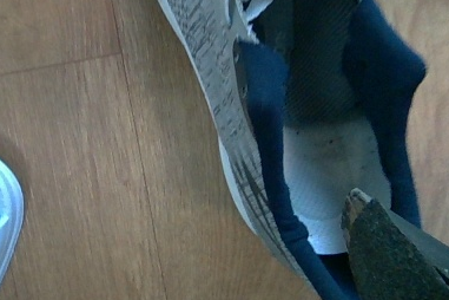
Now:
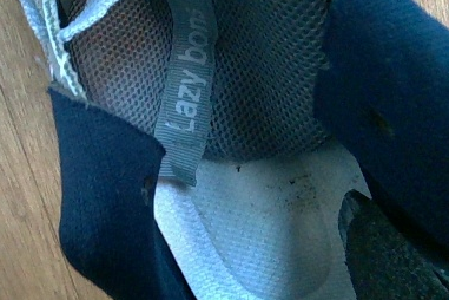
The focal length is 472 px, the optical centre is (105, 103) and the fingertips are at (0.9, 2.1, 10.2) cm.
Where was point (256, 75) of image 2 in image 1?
[315, 69]
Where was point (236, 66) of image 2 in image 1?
[303, 65]
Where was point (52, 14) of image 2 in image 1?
[241, 9]
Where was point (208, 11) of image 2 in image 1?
[289, 32]
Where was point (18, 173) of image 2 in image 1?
[128, 146]
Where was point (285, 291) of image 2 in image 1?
[323, 213]
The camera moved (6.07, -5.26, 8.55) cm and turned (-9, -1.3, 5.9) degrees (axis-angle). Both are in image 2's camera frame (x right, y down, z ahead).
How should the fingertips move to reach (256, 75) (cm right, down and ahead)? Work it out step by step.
Same point in image 1: (315, 69)
Lens distortion: small
With the camera's turn undone = (315, 69) rotated by (9, 1.3, -5.9) degrees = (325, -31)
Parallax in y = -31 − 75 = -106 px
Pixels from centre = -31 − 103 = -134 px
Depth = (focal length × move down − pixels from centre × move ahead) / parallax = (472 × (-5.26) − (-134) × 8.55) / (-106) = (-2482.72 − (-1145.7)) / (-106) = -1337.02 / (-106) = 12.6 cm
Right of the camera = (x − centre x) × depth / focal length = (256 − 105) × 12.6 / 472 = 4.0 cm
Down from the camera = (y − centre y) × depth / focal length = (75 − 103) × 12.6 / 472 = -0.7 cm
From the fingertips = (right, down, depth) − fingertips = (4.0, -0.7, 12.6) − (0.9, 2.1, 10.2) = (3.1, -2.8, 2.4) cm
Between the fingers? no
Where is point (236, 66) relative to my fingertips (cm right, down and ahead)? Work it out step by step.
Same point in image 1: (303, 65)
Lens distortion: small
With the camera's turn undone = (303, 65) rotated by (9, 1.3, -5.9) degrees = (313, -34)
Parallax in y = -34 − 66 = -100 px
Pixels from centre = -34 − 103 = -137 px
Depth = (focal length × move down − pixels from centre × move ahead) / parallax = (472 × (-5.26) − (-137) × 8.55) / (-100) = (-2482.72 − (-1171.35)) / (-100) = -1311.37 / (-100) = 13.1 cm
Right of the camera = (x − centre x) × depth / focal length = (236 − 105) × 13.1 / 472 = 3.6 cm
Down from the camera = (y − centre y) × depth / focal length = (66 − 103) × 13.1 / 472 = -1.0 cm
From the fingertips = (right, down, depth) − fingertips = (3.6, -1.0, 13.1) − (0.9, 2.1, 10.2) = (2.7, -3.1, 2.9) cm
Between the fingers? no
